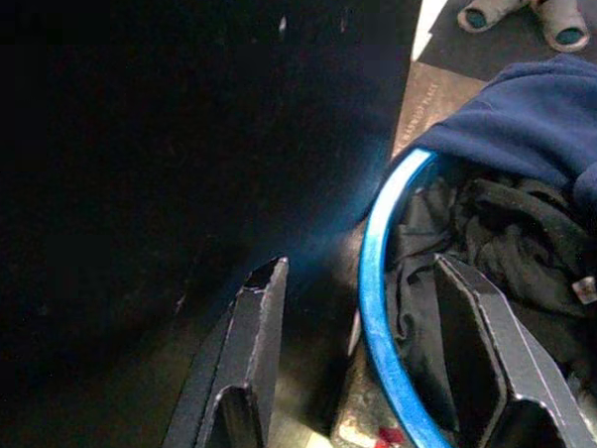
Question: Compute the depth of the point at (382, 441) in camera coordinates. Use m. Roughly is fine.
Answer: About 0.45 m.

Question: Along the viewing direction, how far away is the point at (391, 281), in m? Roughly is fine.
Answer: About 0.26 m.

Question: Of the point at (484, 280) and the point at (246, 160), which lies nearer to the camera?
Answer: The point at (484, 280).

Question: Find the distance between the point at (484, 280) and the point at (521, 0). Use m. Roughly is fine.
Answer: About 1.35 m.

Question: Which one's further back, the point at (403, 359) or the point at (521, 0)?
Answer: The point at (521, 0).

Question: Quick check: how far is the point at (403, 359) from the point at (382, 441), in m? Roughly is fine.
Answer: About 0.27 m.

Question: What's the spatial distance between the point at (281, 272) and the point at (246, 160), in m? Roughly is fine.
Answer: About 0.04 m.

Question: What's the camera depth reading for the point at (281, 272), in m? Roughly is fine.
Answer: About 0.10 m.

